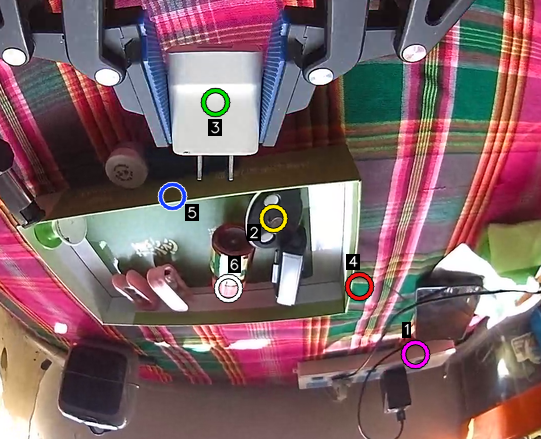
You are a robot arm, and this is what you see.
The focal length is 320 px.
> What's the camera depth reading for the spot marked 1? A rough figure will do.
41 cm.
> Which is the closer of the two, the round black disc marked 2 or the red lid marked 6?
The round black disc.
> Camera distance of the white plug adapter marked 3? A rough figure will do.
10 cm.
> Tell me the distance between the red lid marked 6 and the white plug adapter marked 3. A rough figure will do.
17 cm.
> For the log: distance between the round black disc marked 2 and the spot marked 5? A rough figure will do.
7 cm.
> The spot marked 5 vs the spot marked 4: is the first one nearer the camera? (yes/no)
Yes.
